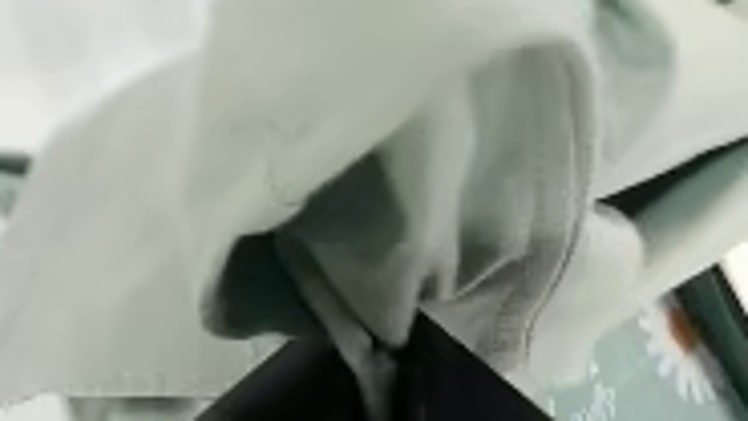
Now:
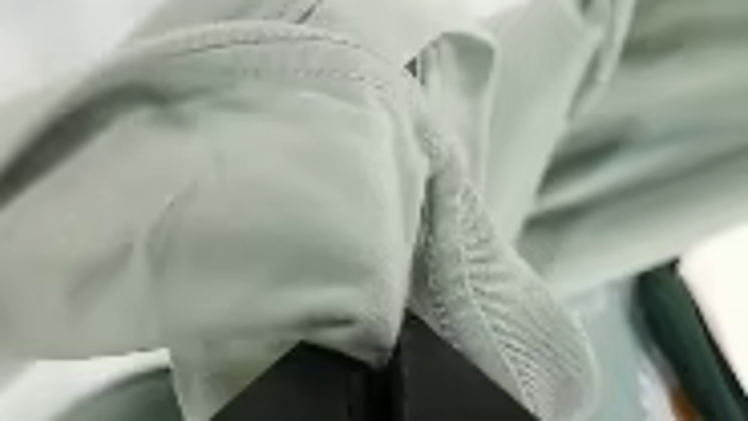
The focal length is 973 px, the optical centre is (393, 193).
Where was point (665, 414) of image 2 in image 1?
[665, 337]
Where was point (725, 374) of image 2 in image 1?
[727, 295]
